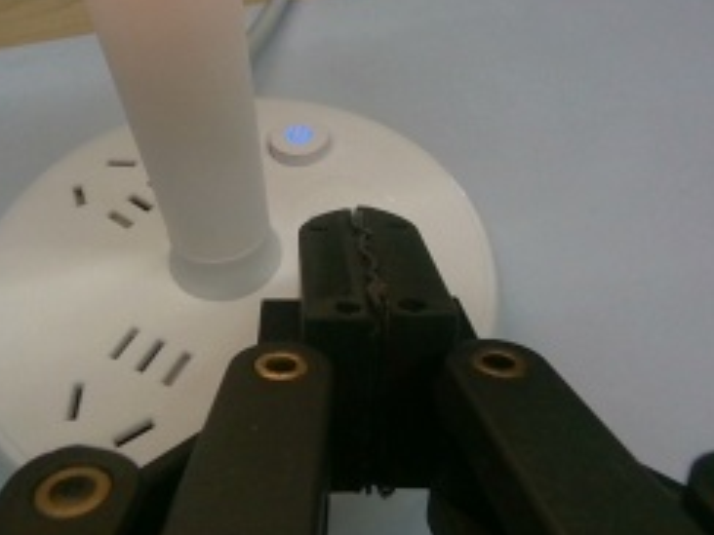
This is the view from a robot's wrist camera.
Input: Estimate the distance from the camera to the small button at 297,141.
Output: ~157 millimetres
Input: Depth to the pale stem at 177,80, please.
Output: ~91 millimetres
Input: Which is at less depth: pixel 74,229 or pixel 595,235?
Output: Pixel 74,229
